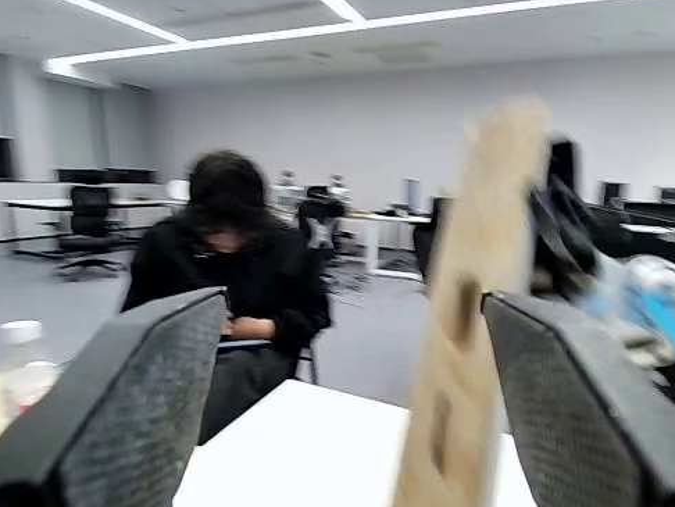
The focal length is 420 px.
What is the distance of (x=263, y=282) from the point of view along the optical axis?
1118 millimetres

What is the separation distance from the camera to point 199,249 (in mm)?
1092

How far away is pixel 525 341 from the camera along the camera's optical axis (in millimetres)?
76

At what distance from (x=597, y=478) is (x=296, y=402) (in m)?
0.741

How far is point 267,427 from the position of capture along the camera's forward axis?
0.675m

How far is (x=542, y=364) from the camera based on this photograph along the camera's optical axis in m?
0.070

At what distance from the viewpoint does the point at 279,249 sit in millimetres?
1142

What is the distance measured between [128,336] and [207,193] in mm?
1003

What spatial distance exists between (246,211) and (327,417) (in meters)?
0.549

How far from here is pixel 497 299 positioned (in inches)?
3.49

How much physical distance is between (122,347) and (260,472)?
1.925ft

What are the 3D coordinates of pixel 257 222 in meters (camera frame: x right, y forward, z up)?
(-0.203, 1.075, 0.077)

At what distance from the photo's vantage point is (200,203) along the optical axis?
102.4cm

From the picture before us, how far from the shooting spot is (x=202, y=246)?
1092 mm

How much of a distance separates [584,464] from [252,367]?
3.146 feet

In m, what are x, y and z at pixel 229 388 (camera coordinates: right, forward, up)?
(-0.232, 0.906, -0.292)

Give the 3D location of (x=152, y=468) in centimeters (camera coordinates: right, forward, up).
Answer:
(-2.9, 6.5, -3.3)

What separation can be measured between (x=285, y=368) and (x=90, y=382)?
1.061 m
